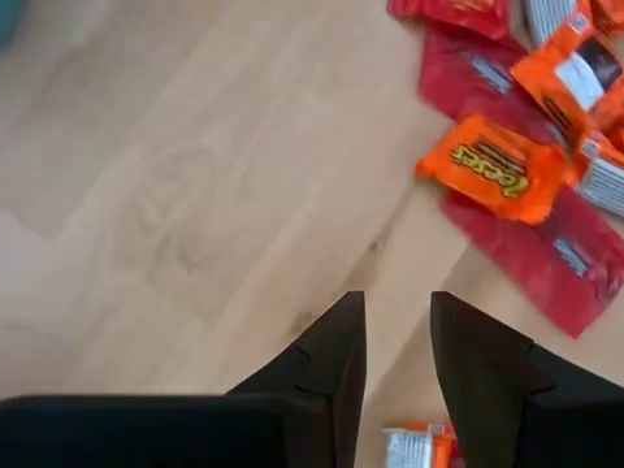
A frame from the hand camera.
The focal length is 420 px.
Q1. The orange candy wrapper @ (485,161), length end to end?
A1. 6.4 cm

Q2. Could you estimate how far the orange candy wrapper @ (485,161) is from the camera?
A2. 22.7 cm

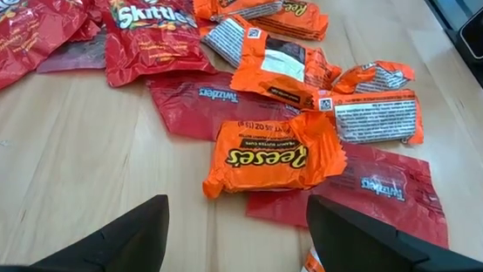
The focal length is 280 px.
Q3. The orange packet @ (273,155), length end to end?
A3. 6.4 cm

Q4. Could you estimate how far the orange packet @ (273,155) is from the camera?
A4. 15.4 cm

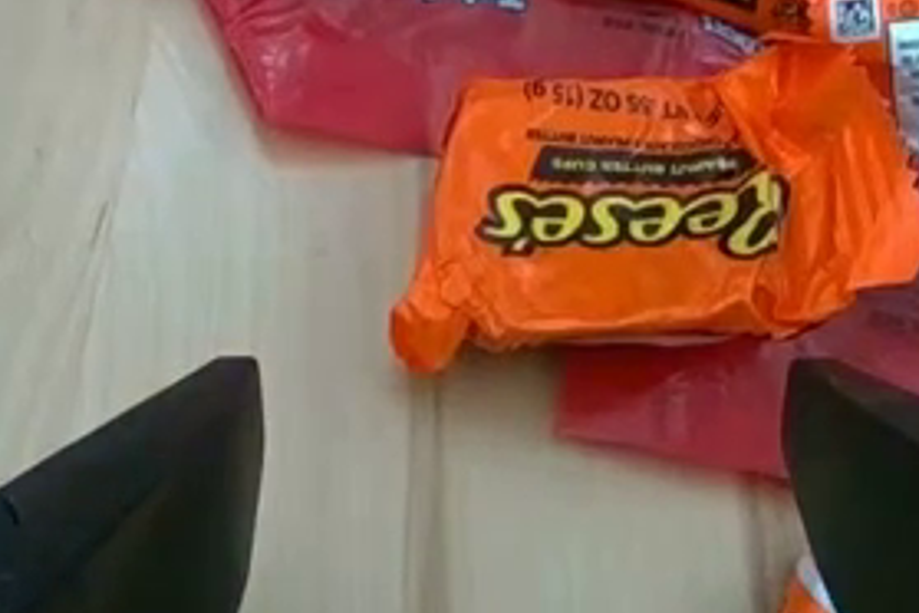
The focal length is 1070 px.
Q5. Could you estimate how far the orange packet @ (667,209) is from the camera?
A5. 15.4 cm

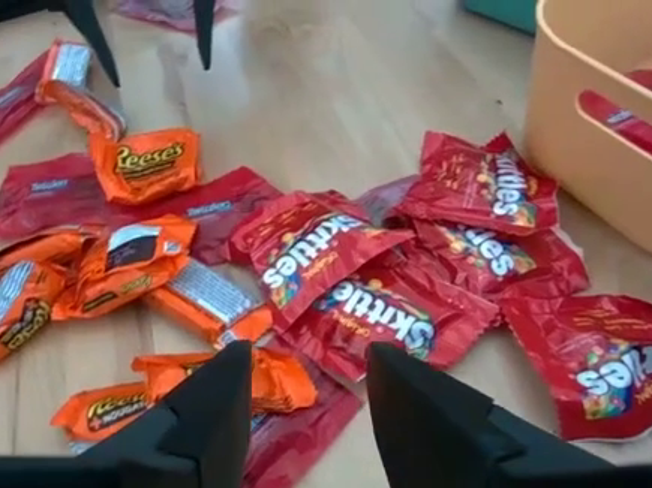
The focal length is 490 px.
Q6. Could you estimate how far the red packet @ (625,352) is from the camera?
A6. 19.2 cm

